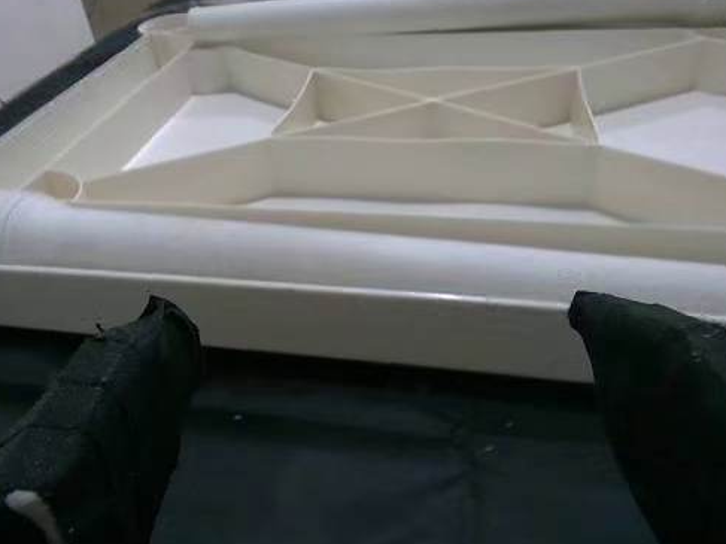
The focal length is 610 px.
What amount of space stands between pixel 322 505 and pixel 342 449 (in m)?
0.02

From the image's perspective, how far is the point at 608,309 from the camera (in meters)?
0.10

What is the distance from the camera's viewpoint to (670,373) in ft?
0.25

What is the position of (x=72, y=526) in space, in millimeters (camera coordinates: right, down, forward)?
(-29, 26, 61)

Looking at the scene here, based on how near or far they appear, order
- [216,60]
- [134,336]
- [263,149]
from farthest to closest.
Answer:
[216,60]
[263,149]
[134,336]

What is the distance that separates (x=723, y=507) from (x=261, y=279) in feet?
0.52

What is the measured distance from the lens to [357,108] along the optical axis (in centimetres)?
36.1

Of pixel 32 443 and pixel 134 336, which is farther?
pixel 134 336

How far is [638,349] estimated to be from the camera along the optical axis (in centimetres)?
8.5

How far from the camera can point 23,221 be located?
0.23 metres

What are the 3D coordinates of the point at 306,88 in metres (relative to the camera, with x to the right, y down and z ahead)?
(-0.034, -0.111, 0.367)

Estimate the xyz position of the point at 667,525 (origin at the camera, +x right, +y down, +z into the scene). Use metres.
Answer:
(0.039, 0.033, 0.079)

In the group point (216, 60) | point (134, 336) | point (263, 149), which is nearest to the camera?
point (134, 336)

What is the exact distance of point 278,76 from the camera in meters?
0.40

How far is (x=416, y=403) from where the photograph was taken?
0.21 metres

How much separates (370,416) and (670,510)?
5.20 inches

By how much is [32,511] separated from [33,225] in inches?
7.74

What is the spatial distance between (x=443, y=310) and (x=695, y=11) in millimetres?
295

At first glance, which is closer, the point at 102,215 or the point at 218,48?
the point at 102,215

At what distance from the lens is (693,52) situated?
352 millimetres

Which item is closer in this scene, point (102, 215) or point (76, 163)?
point (102, 215)

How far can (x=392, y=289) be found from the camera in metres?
0.20

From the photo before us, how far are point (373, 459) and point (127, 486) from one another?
12.9 cm
